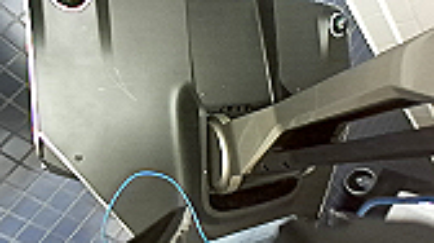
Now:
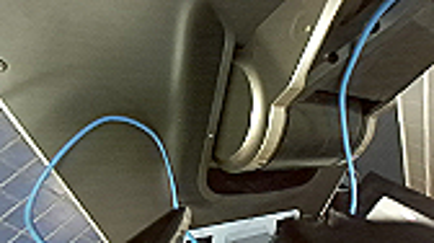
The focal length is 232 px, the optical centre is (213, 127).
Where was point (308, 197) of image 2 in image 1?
[301, 202]
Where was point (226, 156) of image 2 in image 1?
[216, 184]
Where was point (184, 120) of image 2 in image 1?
[186, 164]
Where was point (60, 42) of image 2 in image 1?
[106, 136]
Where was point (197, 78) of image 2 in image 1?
[188, 137]
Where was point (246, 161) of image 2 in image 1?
[227, 184]
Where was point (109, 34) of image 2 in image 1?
[131, 124]
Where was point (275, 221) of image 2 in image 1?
[277, 226]
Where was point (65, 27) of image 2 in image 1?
[107, 127]
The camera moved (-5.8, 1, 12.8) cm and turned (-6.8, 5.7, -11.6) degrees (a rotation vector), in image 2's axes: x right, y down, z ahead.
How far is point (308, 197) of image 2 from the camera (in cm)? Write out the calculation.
In image 1: (301, 202)
Lens distortion: small
Corrected for the turn = (301, 202) rotated by (6.8, -5.7, 11.6) degrees = (260, 184)
Shift in x = 260 − 308 = -48 px
Pixels from centre = 260 − 213 = 47 px
Depth = (focal length × move right − pixels from centre × move ahead) ÷ shift = (232 × (-5.8) − 47 × 12.8) ÷ (-48) = (-1345.6 − 601.6) ÷ (-48) = -1947.2 ÷ (-48) = 40.6 cm
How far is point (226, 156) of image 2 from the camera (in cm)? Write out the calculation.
In image 1: (216, 184)
Lens distortion: small
Corrected for the turn = (216, 184) rotated by (6.8, -5.7, 11.6) degrees = (185, 153)
Shift in x = 185 − 226 = -41 px
Pixels from centre = 185 − 213 = -28 px
Depth = (focal length × move right − pixels from centre × move ahead) ÷ shift = (232 × (-5.8) − (-28) × 12.8) ÷ (-41) = (-1345.6 − (-358.4)) ÷ (-41) = -987.2 ÷ (-41) = 24.1 cm
